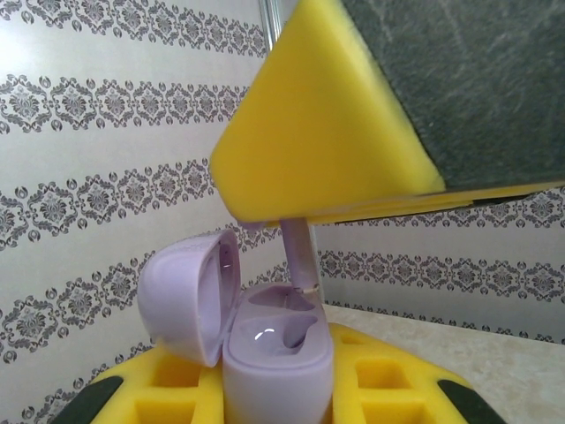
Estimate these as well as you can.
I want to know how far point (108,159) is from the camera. 0.511 metres
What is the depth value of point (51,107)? 0.454 metres
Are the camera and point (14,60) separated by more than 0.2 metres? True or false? true
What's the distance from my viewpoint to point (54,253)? 0.454 metres
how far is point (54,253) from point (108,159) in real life 0.152 metres
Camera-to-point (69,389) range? 0.463 metres
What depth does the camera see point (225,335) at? 0.067 metres
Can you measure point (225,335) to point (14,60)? 0.521 metres
